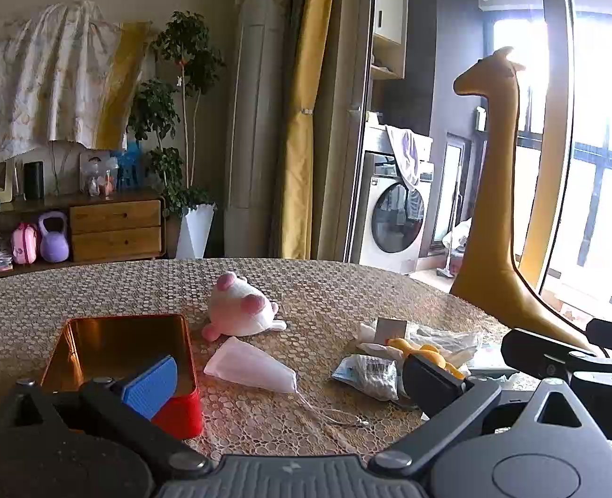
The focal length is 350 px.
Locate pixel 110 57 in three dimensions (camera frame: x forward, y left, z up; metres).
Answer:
(1.535, 1.073, 1.097)

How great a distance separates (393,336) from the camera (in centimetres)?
53.2

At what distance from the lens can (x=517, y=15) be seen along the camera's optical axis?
6.967 feet

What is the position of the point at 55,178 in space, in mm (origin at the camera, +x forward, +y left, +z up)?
(1642, 1450, 441)

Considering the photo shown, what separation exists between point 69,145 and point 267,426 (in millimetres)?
2000

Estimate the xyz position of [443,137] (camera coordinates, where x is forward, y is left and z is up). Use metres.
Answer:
(2.405, -1.026, 0.840)

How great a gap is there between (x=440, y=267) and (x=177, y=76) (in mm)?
2342

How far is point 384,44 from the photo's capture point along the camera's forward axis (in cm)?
232.6

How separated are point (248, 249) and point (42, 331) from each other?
1593mm

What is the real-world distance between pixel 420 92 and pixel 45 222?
254.6 centimetres

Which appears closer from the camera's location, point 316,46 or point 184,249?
point 316,46

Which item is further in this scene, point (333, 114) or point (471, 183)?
point (471, 183)

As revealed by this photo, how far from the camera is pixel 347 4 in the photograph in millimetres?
1576

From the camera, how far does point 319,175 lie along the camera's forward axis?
1.898m

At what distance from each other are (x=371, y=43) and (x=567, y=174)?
1.212 meters

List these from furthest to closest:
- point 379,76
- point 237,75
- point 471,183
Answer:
point 471,183 > point 379,76 > point 237,75

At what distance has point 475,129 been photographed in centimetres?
262.6

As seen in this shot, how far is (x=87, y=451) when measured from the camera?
52 millimetres

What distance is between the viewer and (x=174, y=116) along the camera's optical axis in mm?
1772

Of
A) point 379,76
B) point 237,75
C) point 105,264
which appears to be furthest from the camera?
point 379,76

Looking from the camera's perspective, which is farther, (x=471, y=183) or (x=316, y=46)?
(x=471, y=183)

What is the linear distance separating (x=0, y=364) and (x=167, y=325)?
0.937 ft

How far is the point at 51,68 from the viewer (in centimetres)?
133.1
